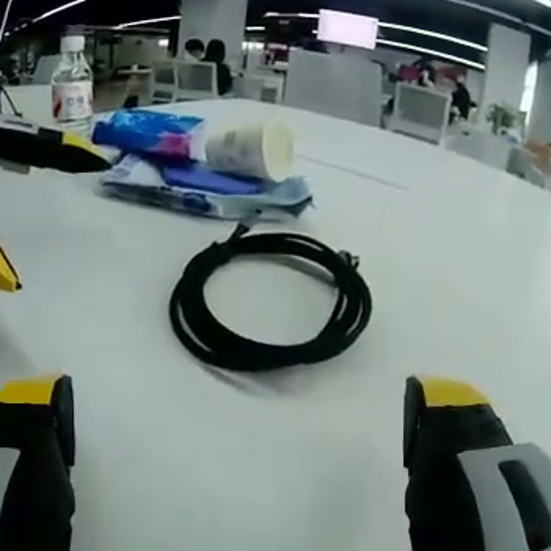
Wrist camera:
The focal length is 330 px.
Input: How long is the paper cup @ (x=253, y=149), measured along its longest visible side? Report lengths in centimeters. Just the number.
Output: 9.8
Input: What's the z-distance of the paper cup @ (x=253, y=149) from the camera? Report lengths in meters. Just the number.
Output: 0.336
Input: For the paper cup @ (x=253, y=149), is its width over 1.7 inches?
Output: yes
